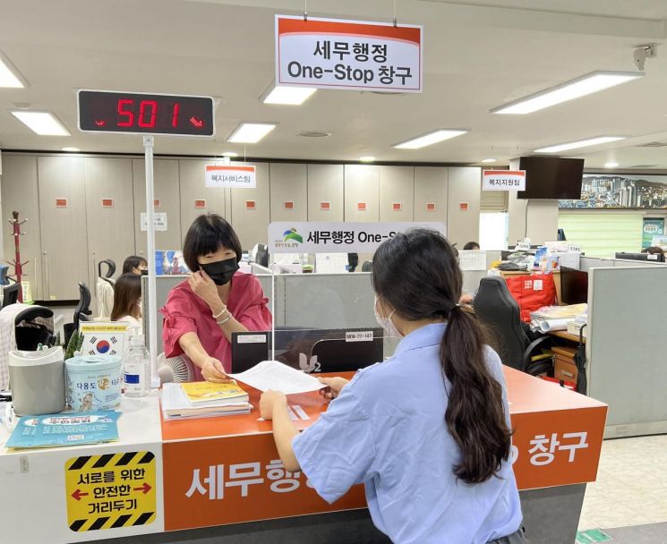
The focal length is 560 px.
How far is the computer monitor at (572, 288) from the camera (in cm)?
502.0
